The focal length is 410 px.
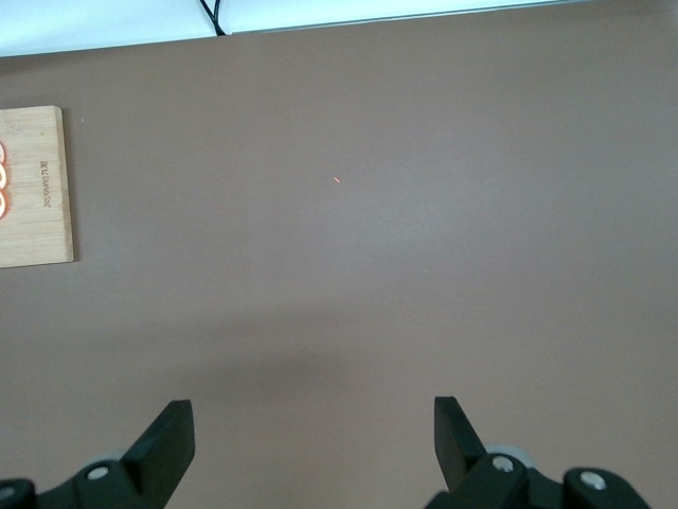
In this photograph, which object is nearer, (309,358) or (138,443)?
(138,443)

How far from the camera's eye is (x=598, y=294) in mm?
621

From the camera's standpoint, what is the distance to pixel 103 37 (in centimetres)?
62.6

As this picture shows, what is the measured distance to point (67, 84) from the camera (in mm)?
636

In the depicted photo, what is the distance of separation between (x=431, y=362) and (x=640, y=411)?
12.87 inches

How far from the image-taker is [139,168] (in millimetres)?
633

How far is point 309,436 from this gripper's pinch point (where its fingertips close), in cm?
51.2

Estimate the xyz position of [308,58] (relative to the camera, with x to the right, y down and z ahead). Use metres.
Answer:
(-0.051, -0.305, 0.630)

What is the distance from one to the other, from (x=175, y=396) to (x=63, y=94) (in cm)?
50.2

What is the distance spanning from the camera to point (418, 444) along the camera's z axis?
62.4 centimetres

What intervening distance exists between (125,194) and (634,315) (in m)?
0.804

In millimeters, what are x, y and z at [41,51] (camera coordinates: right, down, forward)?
(-469, -320, 636)

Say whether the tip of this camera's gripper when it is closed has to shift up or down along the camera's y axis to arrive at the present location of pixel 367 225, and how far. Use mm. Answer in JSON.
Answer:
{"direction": "up", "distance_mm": 107}

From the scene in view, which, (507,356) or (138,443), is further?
(507,356)

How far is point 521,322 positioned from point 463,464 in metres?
0.563

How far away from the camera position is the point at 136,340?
0.632 m

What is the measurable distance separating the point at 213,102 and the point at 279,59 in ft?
0.397

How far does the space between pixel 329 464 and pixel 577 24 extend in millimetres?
775

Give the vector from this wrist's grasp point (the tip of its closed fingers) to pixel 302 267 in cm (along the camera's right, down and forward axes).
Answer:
(-4.9, -4.2, 46.5)

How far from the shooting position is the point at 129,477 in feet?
0.358

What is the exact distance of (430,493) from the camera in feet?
2.039

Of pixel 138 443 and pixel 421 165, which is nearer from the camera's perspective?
pixel 138 443

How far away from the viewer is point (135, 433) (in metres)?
0.629

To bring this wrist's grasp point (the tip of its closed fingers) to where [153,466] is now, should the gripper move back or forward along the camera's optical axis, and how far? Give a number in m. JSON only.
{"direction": "back", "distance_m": 0.046}

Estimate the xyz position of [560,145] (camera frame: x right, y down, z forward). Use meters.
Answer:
(0.336, -0.169, 0.623)
